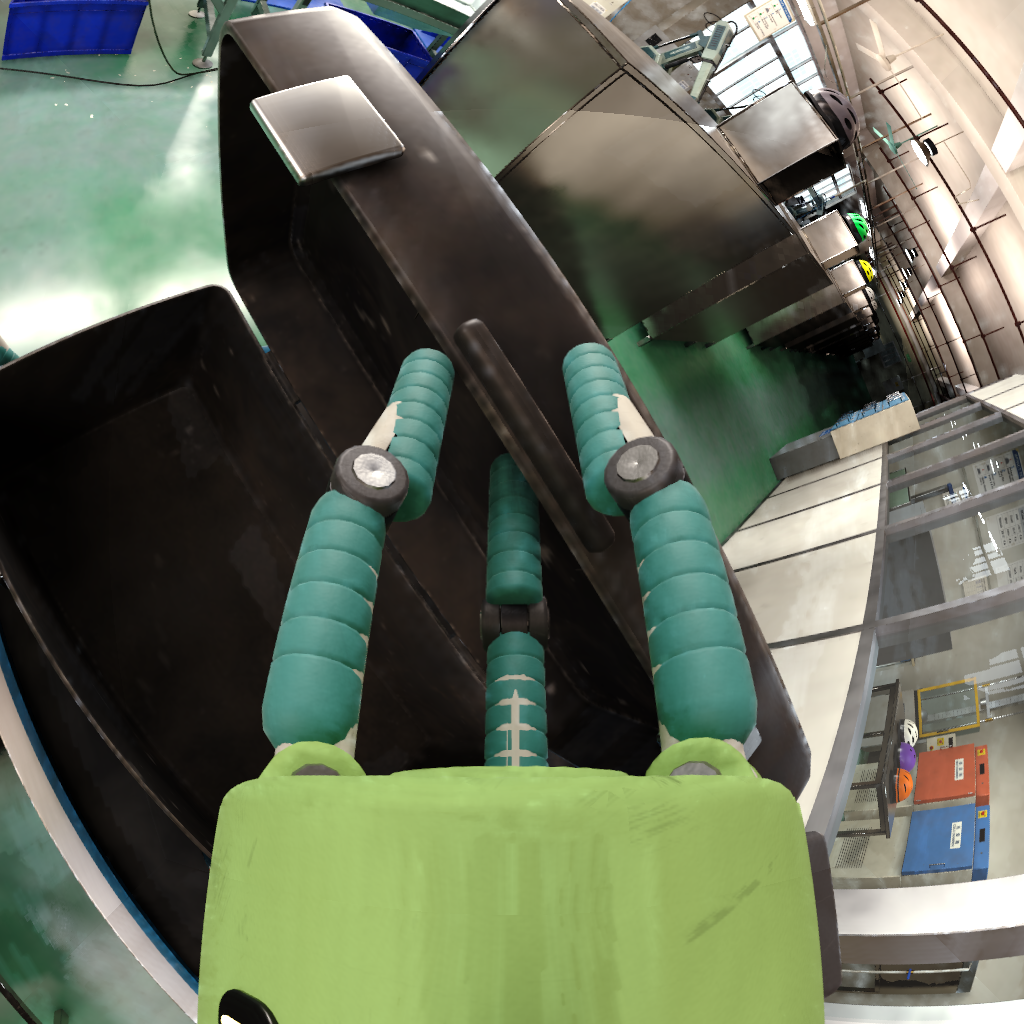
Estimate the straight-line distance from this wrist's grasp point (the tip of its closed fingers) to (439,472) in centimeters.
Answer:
20.5

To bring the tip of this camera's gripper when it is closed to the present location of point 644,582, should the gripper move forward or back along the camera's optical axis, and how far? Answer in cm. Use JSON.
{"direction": "back", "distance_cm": 5.3}

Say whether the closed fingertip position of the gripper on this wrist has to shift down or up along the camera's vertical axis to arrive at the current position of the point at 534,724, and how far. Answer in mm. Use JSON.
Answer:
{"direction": "down", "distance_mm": 66}

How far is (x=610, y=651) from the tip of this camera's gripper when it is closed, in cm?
19.7

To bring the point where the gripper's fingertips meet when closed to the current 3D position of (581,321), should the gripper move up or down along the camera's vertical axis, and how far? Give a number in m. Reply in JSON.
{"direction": "up", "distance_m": 0.037}

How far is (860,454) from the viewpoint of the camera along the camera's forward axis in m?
3.73

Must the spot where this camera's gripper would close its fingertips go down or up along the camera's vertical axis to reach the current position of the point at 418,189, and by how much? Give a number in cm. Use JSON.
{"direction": "up", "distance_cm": 7.3}

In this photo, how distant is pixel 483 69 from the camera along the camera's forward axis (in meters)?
0.88

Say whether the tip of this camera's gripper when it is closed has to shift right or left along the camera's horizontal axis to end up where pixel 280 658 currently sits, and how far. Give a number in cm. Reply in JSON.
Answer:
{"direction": "left", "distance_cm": 3.1}

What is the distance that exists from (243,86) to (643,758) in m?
0.40

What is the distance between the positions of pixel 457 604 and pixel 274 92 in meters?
0.29

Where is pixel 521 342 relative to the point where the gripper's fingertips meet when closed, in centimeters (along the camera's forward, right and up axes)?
(0.7, 0.3, 2.6)

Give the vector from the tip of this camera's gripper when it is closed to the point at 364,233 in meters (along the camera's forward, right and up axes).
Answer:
(0.096, -0.074, 0.119)

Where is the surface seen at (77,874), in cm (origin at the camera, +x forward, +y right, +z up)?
(21.4, -32.5, -27.1)

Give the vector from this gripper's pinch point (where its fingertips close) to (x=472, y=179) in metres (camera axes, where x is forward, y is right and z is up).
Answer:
(0.008, -0.012, 0.083)

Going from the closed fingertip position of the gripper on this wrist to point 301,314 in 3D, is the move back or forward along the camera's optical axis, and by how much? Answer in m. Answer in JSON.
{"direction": "forward", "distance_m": 0.175}

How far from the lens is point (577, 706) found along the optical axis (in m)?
0.36

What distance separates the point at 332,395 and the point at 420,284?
0.679 feet

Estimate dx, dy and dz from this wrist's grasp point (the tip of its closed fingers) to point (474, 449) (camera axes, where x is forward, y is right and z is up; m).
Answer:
(0.143, -0.019, 0.013)

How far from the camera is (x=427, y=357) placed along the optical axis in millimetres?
120
